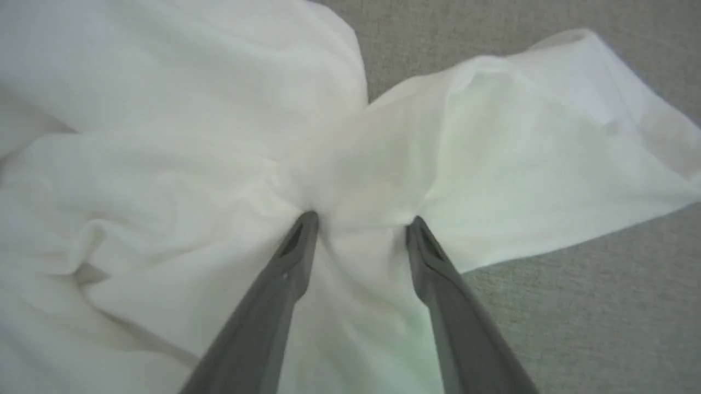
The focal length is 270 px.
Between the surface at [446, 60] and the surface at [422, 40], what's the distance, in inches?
Approximately 0.5 in.
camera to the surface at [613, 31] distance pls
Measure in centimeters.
Approximately 10.4 cm.
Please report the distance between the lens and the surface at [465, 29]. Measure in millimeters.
Approximately 103 mm.
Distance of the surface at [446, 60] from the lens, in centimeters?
Approximately 10.3 cm.
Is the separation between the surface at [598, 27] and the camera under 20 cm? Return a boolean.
True
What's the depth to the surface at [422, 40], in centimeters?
Approximately 10.3 cm.
